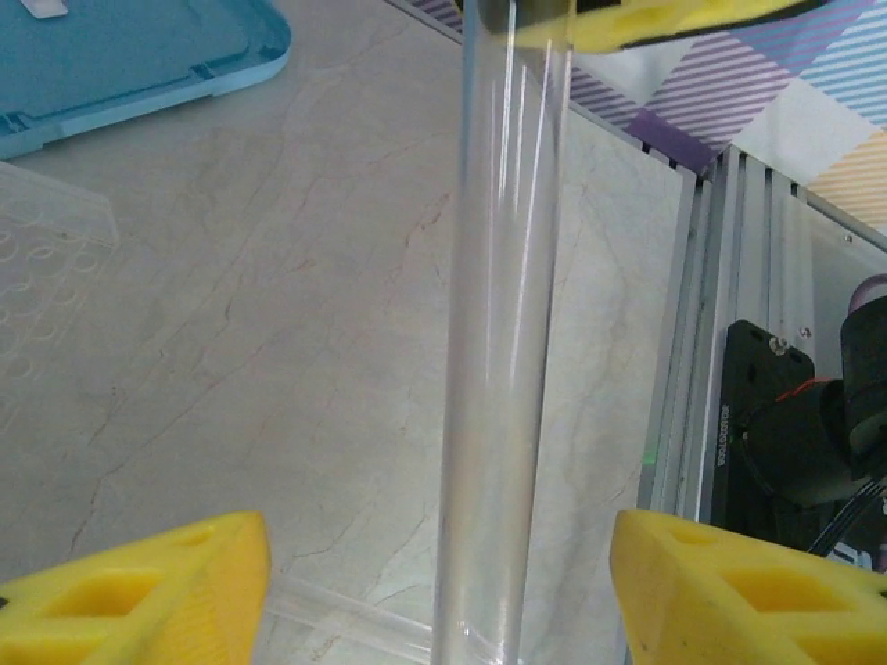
Question: After a vertical cut through the gripper's center, which piece, left or right, should I keep to get rid of the blue lid seen at (115,61)?
Answer: right

Question: Making a two-panel strip of the tube seen at (516,68) and the blue lid seen at (115,61) arranged as they are in the photo, which panel goes on the left, the tube seen at (516,68) or the blue lid seen at (115,61)?
Answer: the blue lid

